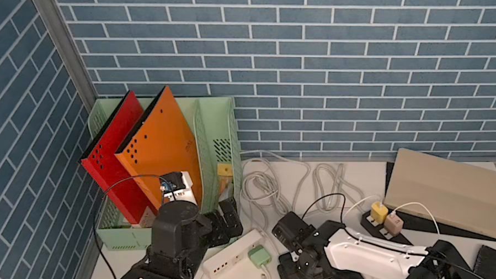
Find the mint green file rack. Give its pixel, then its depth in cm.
(103, 110), 100.3 cm
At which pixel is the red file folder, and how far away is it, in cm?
(100, 157), 84.2 cm
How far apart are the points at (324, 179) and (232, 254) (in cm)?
37.0
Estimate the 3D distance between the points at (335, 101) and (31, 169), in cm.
73.8
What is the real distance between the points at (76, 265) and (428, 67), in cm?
103.3
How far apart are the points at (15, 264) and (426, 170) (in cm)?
105.9
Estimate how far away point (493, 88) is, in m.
1.08
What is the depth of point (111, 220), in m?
1.05
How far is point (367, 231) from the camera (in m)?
1.07
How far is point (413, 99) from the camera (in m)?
1.10
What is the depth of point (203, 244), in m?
0.65
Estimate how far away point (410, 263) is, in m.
0.58
